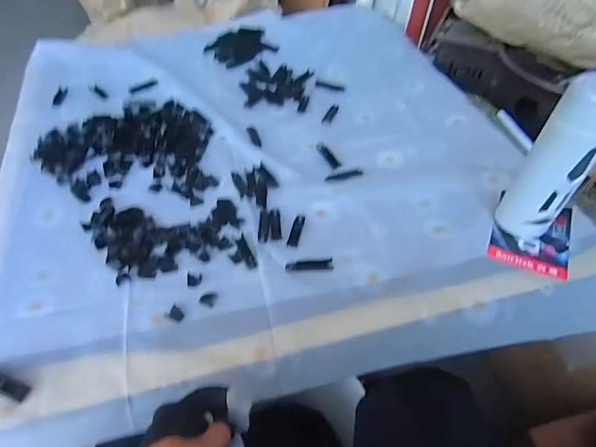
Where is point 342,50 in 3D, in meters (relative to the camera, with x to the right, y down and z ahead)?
(0.097, -0.386, 0.926)

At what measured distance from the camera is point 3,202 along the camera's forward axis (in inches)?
24.26

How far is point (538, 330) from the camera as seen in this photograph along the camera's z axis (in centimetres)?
51.5

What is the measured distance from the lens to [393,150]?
2.342 ft

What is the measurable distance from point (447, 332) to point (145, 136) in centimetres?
59.1

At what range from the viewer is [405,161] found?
0.695m

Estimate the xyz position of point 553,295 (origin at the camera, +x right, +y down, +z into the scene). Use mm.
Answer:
(335, 97, 532)

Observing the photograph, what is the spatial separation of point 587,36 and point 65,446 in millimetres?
1034

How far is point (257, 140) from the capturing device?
72.3 cm

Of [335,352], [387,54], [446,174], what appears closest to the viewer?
[335,352]

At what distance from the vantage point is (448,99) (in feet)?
2.733

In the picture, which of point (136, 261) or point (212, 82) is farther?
point (212, 82)

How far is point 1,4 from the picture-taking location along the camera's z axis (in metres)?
1.929

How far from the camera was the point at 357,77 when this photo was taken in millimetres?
864

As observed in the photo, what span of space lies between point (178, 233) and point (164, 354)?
0.187 m

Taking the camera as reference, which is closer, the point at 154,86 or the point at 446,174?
the point at 446,174

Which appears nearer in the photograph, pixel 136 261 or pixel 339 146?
pixel 136 261

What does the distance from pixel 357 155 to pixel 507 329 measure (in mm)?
356

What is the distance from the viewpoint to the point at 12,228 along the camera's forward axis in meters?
0.575

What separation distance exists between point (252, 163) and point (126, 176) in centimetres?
21.8

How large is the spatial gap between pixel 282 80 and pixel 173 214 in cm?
42.1

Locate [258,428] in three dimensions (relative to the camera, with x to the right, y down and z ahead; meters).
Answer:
(-0.085, 0.442, 0.800)

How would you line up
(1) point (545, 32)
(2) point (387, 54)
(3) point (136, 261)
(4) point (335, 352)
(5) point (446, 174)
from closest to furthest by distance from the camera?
(4) point (335, 352), (3) point (136, 261), (5) point (446, 174), (1) point (545, 32), (2) point (387, 54)
